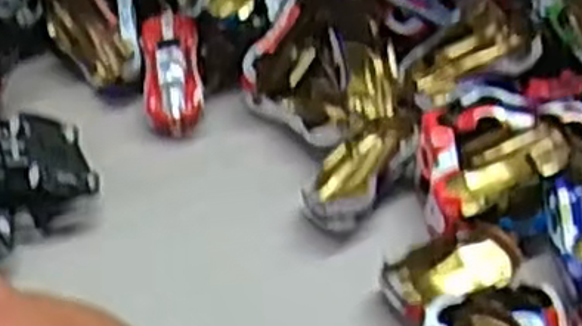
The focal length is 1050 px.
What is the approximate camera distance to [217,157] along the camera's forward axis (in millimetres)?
497

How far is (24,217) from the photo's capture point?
441 millimetres

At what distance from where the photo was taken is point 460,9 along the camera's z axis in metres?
0.535

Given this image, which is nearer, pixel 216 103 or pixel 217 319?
pixel 217 319

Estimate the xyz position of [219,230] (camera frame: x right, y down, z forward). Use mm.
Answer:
(-32, 31, 477)

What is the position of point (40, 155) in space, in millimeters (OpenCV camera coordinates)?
(-110, -3, 454)

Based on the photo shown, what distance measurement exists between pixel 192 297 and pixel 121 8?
0.143 metres

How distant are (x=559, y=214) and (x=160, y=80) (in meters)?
0.187

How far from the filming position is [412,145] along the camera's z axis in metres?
0.491

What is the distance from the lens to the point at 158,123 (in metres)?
0.499

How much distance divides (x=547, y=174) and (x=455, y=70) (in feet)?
0.273

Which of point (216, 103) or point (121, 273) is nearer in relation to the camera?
point (121, 273)

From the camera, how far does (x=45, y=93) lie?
0.509m

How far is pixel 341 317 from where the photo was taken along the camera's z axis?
0.453 metres

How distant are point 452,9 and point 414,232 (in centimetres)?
12.3

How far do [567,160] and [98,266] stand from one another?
8.26 inches

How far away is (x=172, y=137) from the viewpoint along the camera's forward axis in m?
0.501

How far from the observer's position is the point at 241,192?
48.7cm

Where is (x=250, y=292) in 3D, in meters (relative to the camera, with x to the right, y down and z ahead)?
(-0.018, 0.057, 0.463)

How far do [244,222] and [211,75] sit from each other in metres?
0.088
